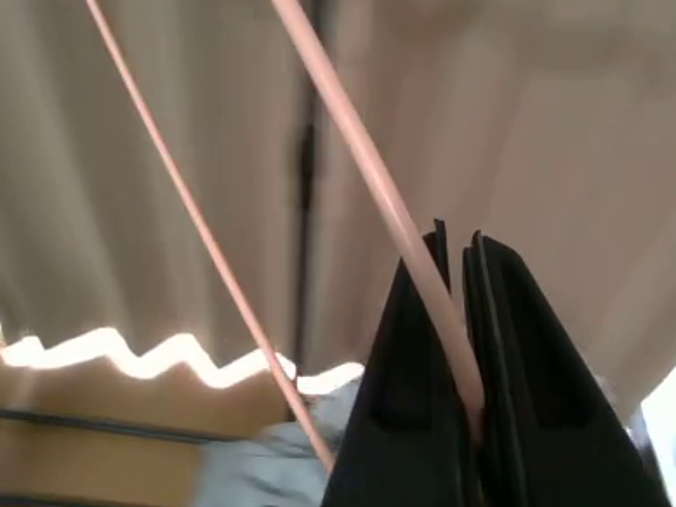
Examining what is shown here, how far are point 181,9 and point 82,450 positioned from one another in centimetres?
83.4

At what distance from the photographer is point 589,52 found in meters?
0.730

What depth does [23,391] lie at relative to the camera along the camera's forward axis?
3.943 feet

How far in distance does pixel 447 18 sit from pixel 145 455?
95.6cm

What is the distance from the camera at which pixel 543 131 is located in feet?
2.709

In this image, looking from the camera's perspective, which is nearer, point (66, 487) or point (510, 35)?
point (510, 35)

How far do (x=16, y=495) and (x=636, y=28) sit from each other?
1226mm

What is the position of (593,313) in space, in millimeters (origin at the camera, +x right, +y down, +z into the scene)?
(491, 115, 1034)

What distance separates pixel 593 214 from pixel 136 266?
80.3 cm

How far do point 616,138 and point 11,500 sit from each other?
45.74 inches

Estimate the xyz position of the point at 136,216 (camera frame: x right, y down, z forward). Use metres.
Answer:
(-0.324, -0.060, 0.986)

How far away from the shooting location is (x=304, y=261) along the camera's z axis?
3.545 ft

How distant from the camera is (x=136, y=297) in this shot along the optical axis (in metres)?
1.154

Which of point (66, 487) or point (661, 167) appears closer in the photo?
point (661, 167)

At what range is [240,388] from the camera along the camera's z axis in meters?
1.254

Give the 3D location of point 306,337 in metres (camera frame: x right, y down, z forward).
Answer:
(-0.062, 0.180, 1.231)

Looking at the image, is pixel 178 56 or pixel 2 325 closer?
pixel 178 56

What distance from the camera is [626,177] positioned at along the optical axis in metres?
0.826

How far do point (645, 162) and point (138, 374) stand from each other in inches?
41.72

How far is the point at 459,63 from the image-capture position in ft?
2.535

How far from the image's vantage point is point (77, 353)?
4.122 feet
